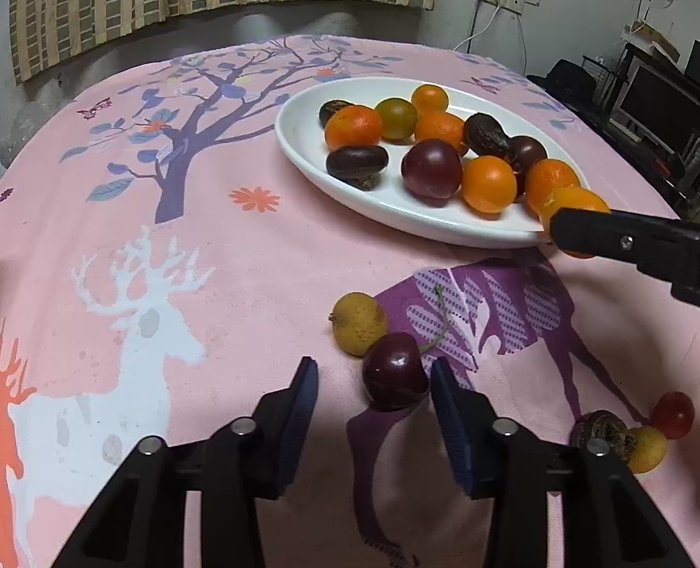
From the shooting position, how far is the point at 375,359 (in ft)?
0.376

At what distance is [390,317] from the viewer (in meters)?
0.153

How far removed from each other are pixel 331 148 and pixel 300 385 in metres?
0.173

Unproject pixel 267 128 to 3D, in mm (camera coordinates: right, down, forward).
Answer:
(-77, -140, 262)

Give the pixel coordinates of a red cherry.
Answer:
(673, 414)

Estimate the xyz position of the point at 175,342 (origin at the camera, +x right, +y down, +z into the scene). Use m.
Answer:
(-0.084, 0.028, 0.136)

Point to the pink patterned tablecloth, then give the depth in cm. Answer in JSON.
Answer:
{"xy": [169, 257], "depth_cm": 16.6}

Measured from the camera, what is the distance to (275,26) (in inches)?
29.62

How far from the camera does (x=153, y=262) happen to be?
0.163 m

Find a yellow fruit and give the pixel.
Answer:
(646, 447)

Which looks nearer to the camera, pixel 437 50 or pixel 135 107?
pixel 135 107

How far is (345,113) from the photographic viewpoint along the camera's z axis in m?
0.208

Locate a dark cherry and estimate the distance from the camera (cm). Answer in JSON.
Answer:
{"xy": [395, 370], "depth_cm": 11.1}

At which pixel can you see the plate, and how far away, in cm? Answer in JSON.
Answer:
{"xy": [299, 125], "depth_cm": 22.8}

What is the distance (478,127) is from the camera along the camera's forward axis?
0.622 feet

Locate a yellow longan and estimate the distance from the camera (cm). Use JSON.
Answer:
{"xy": [359, 323], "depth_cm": 12.9}

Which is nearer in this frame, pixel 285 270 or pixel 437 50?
pixel 285 270

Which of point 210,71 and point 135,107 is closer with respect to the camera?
point 135,107

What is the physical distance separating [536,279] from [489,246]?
4.4cm

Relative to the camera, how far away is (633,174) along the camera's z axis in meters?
0.290

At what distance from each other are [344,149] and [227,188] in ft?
0.273

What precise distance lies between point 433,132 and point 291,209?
0.389 ft

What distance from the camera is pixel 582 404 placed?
0.417ft
